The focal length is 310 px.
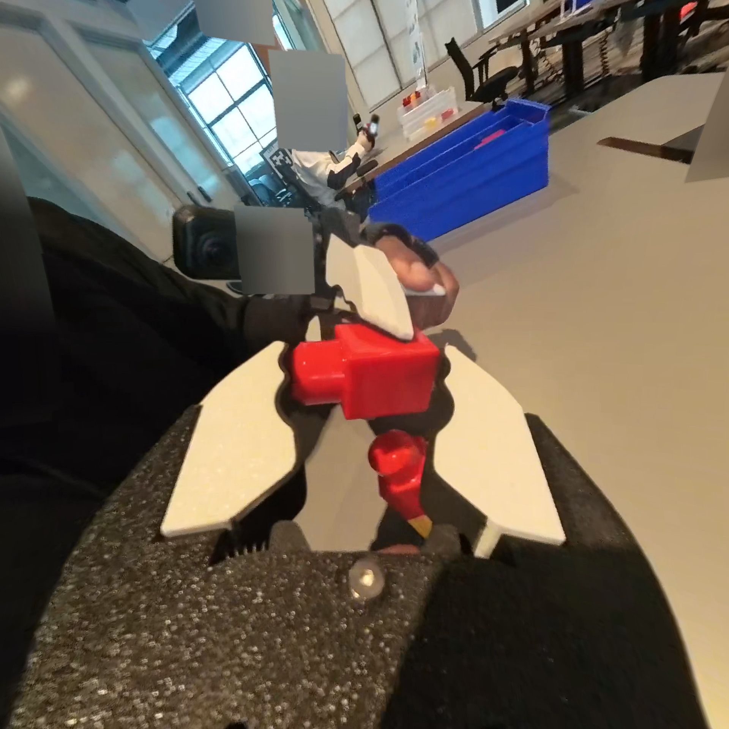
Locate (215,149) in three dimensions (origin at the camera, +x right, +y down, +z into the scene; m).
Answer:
(-1.773, -2.555, 3.639)

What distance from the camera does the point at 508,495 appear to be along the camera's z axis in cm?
6.5

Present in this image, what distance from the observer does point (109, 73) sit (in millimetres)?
2564

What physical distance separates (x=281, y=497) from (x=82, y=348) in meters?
0.290

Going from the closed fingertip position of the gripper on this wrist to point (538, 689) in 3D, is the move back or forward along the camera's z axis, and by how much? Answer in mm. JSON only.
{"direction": "back", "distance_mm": 105}

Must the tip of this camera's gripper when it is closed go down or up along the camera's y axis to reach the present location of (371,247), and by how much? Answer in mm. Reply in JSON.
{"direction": "up", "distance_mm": 47}

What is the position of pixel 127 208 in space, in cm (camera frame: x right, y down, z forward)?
(-176.8, -116.1, 227.7)

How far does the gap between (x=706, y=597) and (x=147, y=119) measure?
162.34 inches

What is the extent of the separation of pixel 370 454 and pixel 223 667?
0.450 ft

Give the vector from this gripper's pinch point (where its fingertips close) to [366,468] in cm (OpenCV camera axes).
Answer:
(0.2, 10.7, 14.1)

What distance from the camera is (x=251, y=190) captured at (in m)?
1.803

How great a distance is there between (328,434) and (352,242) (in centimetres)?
23.5

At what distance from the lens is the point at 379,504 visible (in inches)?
9.95

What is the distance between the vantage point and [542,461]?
0.073 metres

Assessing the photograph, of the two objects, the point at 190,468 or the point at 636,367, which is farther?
the point at 636,367

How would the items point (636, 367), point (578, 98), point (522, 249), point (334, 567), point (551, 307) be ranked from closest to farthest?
point (334, 567)
point (636, 367)
point (551, 307)
point (522, 249)
point (578, 98)

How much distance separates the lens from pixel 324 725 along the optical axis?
0.118 feet

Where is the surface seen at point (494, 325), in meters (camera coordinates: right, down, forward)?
(0.140, -0.042, 0.330)

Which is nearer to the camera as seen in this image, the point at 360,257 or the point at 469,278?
the point at 360,257

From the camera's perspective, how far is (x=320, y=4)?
497.6cm

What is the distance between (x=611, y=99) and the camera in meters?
2.582

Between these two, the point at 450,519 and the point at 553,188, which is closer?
the point at 450,519

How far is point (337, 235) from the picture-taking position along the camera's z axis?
0.171m

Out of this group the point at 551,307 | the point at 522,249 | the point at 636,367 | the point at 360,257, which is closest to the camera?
the point at 360,257

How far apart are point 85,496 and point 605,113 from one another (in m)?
0.911

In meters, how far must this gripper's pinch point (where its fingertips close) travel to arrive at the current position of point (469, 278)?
0.325

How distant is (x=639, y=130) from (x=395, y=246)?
0.575m
